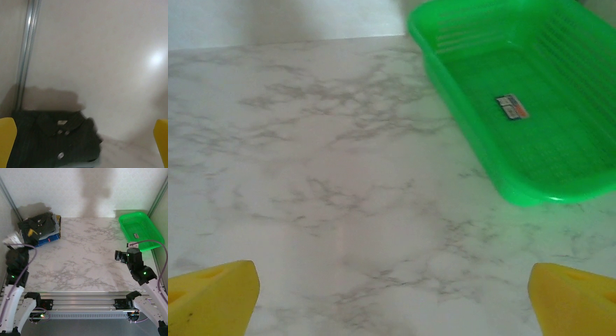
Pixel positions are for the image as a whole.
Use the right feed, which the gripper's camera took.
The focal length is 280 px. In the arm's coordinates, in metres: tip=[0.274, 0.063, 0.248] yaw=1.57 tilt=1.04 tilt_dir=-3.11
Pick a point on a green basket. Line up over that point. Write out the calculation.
Green basket: at (518, 105)
Going straight down, the gripper lands at: (405, 333)
Offset right in the picture ≈ 0.187 m
Offset up in the picture ≈ 0.313 m
Picture right, in the arm's axes = (cos(yaw), sin(yaw)) = (cos(1.57), sin(1.57)) = (0.001, 1.000)
Picture up, in the arm's axes = (-sin(yaw), cos(yaw)) = (-1.000, 0.001)
Move = offset right × picture right + offset up × picture up = 0.187 × (0.001, 1.000) + 0.313 × (-1.000, 0.001) = (-0.313, 0.187) m
Goal = tip + move = (0.274, 0.063) + (-0.313, 0.187) = (-0.039, 0.250) m
Distance to move = √((-0.313)² + 0.187²) = 0.365 m
Already lined up (within 0.02 m)? 0.365 ≥ 0.02, so no
